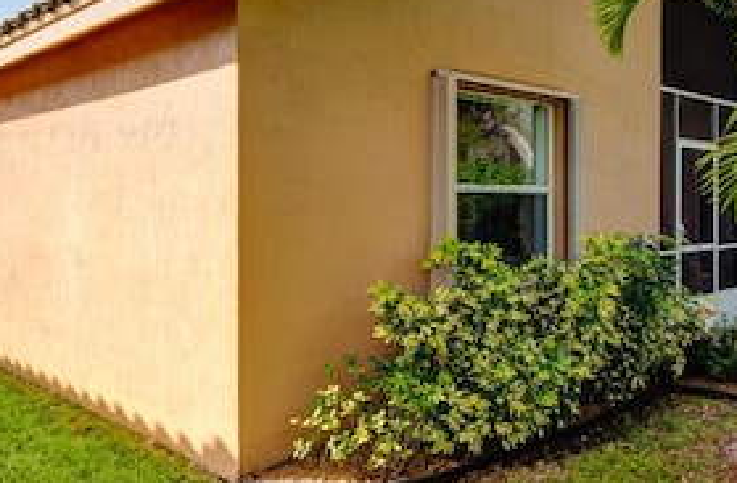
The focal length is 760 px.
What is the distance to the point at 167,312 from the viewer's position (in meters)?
5.74

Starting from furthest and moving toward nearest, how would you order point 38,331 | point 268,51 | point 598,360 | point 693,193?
point 693,193 → point 38,331 → point 598,360 → point 268,51

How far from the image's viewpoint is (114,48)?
21.0 feet

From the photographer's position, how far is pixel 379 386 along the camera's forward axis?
5328mm

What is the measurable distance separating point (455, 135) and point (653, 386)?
3468 mm

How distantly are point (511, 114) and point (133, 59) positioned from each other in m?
3.33

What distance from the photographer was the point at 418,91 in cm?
592

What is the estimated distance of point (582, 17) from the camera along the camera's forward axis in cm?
750

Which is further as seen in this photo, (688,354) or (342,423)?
(688,354)

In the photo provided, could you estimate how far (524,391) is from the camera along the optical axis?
18.1 ft

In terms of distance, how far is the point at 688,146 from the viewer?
985cm

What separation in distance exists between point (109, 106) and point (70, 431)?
8.80ft

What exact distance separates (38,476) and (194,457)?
1021 millimetres

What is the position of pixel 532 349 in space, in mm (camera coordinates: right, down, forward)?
(1260, 818, 5734)

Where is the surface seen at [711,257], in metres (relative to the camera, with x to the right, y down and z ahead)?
(4.89, 0.22, 10.52)

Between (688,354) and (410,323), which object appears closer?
(410,323)

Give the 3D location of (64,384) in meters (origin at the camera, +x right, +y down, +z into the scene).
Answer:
(-2.83, 1.33, 7.36)

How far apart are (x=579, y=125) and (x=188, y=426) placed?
15.1 feet

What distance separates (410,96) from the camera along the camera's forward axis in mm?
5873

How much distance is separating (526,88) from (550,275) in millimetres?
1812

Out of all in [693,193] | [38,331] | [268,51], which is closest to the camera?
[268,51]

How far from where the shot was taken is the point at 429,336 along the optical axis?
17.4 feet
